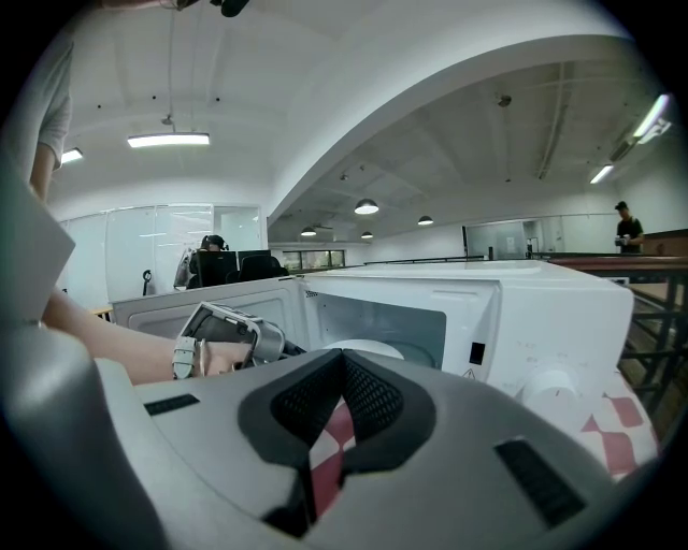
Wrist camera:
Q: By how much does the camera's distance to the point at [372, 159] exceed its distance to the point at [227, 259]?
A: With the point at [227, 259] set to zero depth, the point at [372, 159] sits at 1.93 meters.
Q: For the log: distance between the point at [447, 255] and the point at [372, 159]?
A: Measured in 3D, the distance from the point at [447, 255] to the point at [372, 159] is 4.14 meters.
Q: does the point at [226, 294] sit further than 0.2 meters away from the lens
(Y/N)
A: Y.
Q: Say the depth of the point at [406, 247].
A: In this image, the depth of the point at [406, 247] is roughly 6.22 meters.
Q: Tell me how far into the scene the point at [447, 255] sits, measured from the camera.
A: From the lens, the point at [447, 255] is about 5.24 meters away.
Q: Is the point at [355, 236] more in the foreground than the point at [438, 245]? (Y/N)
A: N.
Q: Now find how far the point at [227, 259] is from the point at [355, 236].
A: A string stretched from the point at [355, 236] to the point at [227, 259] would measure 5.84 meters.
